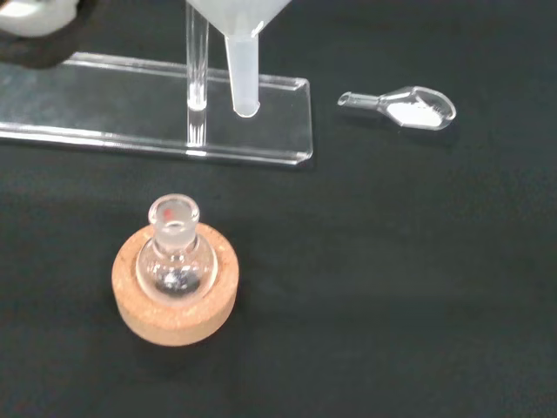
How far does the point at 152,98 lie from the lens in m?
0.455

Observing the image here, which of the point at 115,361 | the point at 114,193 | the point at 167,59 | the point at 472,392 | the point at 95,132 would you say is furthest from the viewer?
the point at 167,59

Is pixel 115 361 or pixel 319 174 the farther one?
pixel 319 174

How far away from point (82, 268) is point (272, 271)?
0.422ft

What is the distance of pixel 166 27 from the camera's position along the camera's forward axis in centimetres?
51.4

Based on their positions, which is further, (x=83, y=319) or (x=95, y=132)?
(x=95, y=132)

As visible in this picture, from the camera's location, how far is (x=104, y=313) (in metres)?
0.342

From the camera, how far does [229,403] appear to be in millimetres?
322

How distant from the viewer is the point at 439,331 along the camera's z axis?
37.1 centimetres

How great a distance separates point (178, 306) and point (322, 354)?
3.92 inches

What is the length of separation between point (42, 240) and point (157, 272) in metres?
0.103

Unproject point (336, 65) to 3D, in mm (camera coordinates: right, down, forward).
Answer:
(54, -141, 522)

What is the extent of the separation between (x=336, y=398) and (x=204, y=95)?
0.260 m

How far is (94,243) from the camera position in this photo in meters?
0.370

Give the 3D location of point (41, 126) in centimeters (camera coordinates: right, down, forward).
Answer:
(-18.7, -6.5, 42.0)

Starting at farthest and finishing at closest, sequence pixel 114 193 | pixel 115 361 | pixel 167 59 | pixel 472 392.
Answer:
pixel 167 59 > pixel 114 193 > pixel 472 392 > pixel 115 361

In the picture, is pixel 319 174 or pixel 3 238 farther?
pixel 319 174

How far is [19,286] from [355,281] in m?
0.225

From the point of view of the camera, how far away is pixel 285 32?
0.540 m

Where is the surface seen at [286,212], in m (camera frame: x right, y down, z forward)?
(0.004, 0.002, 0.409)

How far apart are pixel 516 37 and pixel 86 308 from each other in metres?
0.527

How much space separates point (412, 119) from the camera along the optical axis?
48.7 cm

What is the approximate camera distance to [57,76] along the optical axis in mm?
453
